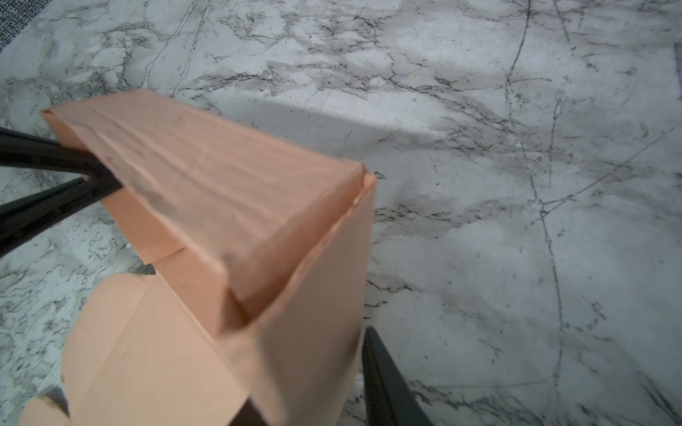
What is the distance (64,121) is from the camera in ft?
0.314

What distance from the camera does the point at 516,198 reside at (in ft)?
0.511

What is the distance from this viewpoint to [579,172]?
0.154 meters

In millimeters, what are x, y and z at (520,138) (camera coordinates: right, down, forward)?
(122, -48, 167)

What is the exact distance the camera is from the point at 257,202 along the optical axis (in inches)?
2.34

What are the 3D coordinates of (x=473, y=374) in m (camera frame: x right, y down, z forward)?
(0.069, 0.079, 0.132)

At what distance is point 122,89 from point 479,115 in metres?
0.376

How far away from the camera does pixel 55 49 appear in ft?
1.083

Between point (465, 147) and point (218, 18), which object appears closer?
point (465, 147)

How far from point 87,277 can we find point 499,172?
0.326m

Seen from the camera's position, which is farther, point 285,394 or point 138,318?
point 138,318

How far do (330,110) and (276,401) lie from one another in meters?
0.190

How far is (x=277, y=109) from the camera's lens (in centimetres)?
21.4

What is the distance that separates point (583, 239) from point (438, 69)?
148mm

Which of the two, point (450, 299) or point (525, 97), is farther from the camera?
point (525, 97)

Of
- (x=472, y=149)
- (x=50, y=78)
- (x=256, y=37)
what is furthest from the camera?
(x=50, y=78)

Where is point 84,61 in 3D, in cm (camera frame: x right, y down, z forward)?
(-34.8, -19.3, 30.4)

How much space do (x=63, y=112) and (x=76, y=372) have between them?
0.577ft

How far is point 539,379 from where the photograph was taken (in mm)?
127

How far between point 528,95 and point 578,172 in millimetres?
61

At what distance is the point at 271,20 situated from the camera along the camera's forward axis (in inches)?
10.18

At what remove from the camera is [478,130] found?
0.175 meters

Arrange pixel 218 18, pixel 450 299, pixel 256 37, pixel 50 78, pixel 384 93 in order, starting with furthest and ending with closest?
1. pixel 50 78
2. pixel 218 18
3. pixel 256 37
4. pixel 384 93
5. pixel 450 299
